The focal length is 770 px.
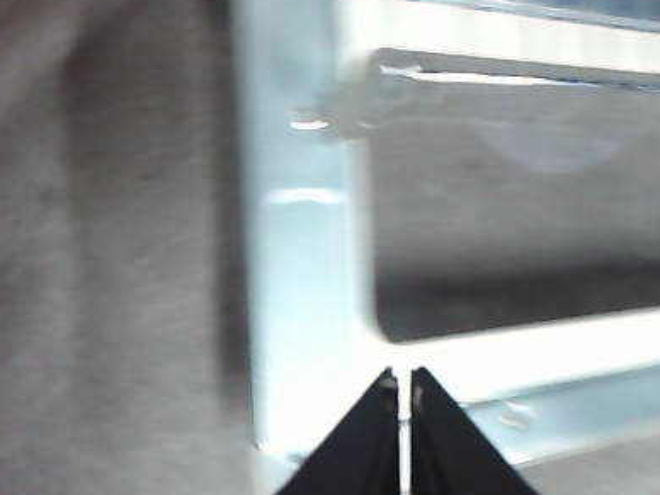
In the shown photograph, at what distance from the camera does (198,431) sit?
0.242 metres

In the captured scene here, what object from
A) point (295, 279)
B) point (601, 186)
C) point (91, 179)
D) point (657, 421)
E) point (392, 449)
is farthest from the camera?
point (601, 186)

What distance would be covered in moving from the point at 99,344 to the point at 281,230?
0.215 ft

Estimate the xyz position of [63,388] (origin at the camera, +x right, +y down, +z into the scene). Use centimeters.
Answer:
(-7.3, 3.9, 22.6)

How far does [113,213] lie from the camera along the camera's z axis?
0.231 meters

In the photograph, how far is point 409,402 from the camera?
108 mm

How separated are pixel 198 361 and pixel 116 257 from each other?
4.0 centimetres

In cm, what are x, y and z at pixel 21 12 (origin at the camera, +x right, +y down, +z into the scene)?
(-8.4, -6.5, 21.9)

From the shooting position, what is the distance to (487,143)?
0.946ft

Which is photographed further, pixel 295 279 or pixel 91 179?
pixel 91 179

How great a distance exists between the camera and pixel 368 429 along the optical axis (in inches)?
3.85

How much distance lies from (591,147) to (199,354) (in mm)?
179

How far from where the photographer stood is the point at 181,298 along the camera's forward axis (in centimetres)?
23.9

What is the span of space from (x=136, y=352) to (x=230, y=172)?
0.060m

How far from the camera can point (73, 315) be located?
0.227m

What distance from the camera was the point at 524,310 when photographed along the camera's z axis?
29.6cm

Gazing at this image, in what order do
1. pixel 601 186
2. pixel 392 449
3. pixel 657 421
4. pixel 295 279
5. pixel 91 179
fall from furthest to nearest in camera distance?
pixel 601 186 > pixel 657 421 > pixel 91 179 > pixel 295 279 > pixel 392 449

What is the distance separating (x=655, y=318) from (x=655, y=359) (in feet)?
0.048

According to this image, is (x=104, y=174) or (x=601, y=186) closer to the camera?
(x=104, y=174)

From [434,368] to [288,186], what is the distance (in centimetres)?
7.0

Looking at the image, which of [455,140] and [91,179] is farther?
[455,140]

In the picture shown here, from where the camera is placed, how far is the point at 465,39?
0.822ft

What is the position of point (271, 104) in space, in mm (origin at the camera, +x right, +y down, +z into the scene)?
(-16, -39, 210)
